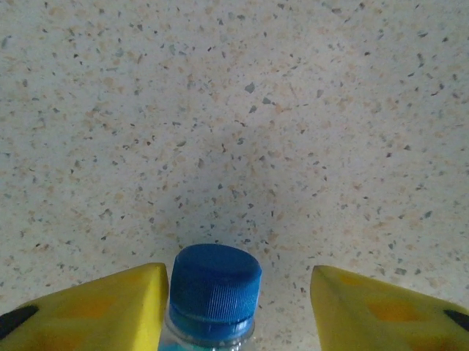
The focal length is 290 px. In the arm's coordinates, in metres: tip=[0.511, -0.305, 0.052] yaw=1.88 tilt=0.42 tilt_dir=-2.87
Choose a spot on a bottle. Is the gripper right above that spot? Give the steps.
Bottle: at (215, 278)
Going straight down, the gripper lands at: (238, 279)
Offset right in the image: about -0.007 m
Offset up in the image: about 0.001 m
Image right, in the arm's axes = (cos(yaw), sin(yaw)) = (cos(1.88), sin(1.88)) = (-0.304, 0.953)
Image up, in the arm's axes = (-sin(yaw), cos(yaw)) = (-0.953, -0.304)
Move = offset right * image right + offset up * image up = -0.007 * (-0.304, 0.953) + 0.001 * (-0.953, -0.304) = (0.001, -0.007) m
Target = tip + move = (0.511, -0.305) + (0.001, -0.007) = (0.512, -0.312) m
Distance to move = sqrt(0.001^2 + (-0.007)^2) = 0.007 m
Lined up (within 0.02 m)? 0.007 < 0.02, so yes
